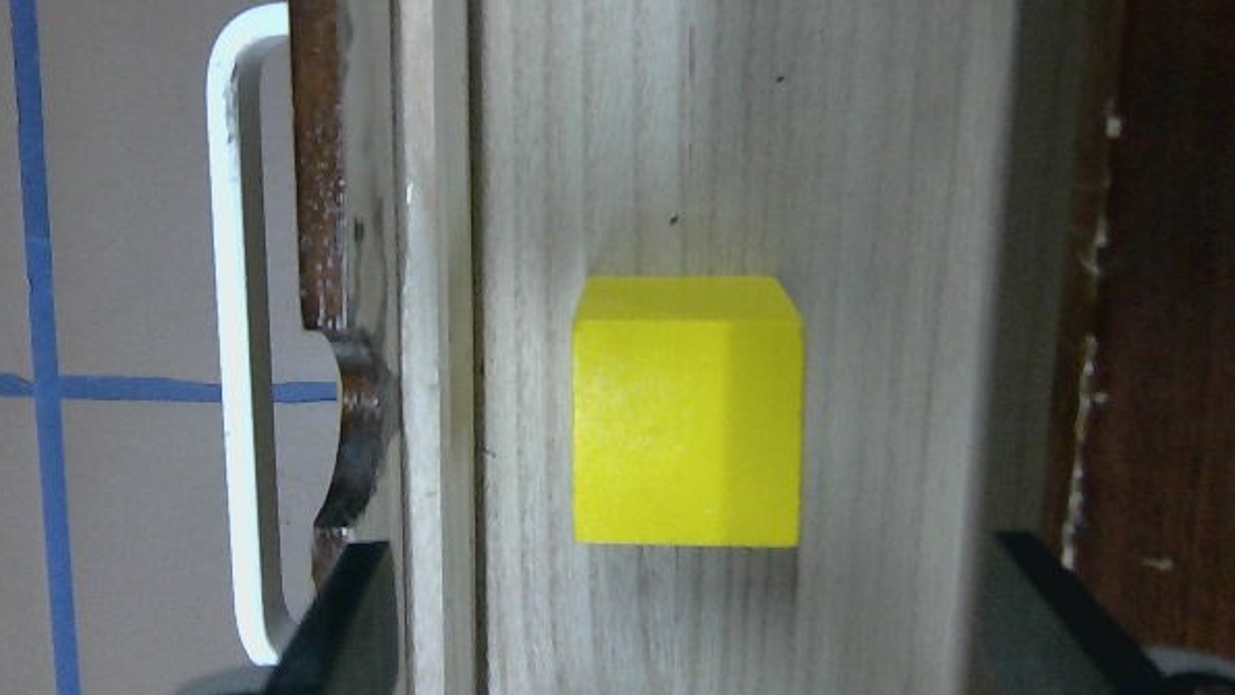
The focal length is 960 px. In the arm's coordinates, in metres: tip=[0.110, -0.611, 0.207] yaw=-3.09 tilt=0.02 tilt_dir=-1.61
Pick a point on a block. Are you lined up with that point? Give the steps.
Block: at (688, 364)
Spot straight below the gripper: (667, 467)
Gap right in the picture: about 0.005 m
Gap up in the picture: about 0.022 m
Picture right, in the arm's axes = (cos(yaw), sin(yaw)) = (cos(-3.09), sin(-3.09)) = (-0.999, -0.052)
Picture up, in the arm's axes = (-sin(yaw), cos(yaw)) = (0.052, -0.999)
Move = gap right * picture right + gap up * picture up = 0.005 * (-0.999, -0.052) + 0.022 * (0.052, -0.999) = (-0.004, -0.022) m
Goal = tip + move = (0.110, -0.611) + (-0.004, -0.022) = (0.106, -0.633) m
Distance to move = sqrt((-0.004)^2 + (-0.022)^2) = 0.022 m
Lined up (within 0.02 m)? 0.022 >= 0.02, so no
